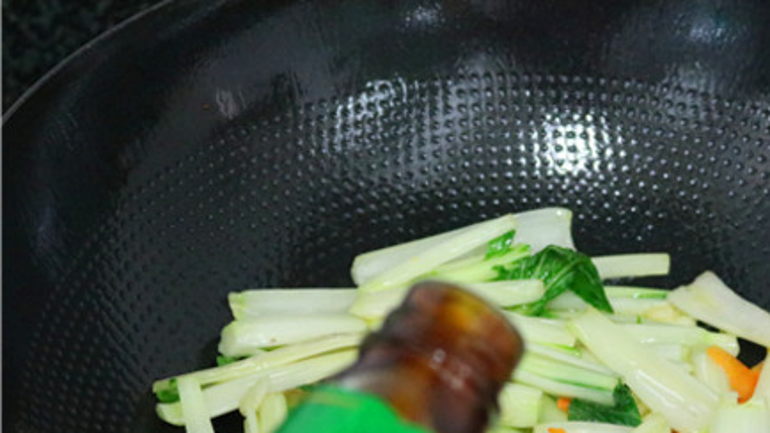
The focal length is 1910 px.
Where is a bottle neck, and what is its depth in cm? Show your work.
Location: (428, 393)
Edges: (362, 357), (487, 423)
Span in pixels = sqrt((487 - 362)^2 + (423 - 357)^2) = 141 px
True span ≈ 2.7 cm
Distance from the camera = focal length * true span / span in pixels = 1910 * 2.7 / 141 = 36.6 cm
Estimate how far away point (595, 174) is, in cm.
62.9
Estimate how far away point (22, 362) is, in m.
0.534
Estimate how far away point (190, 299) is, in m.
0.580
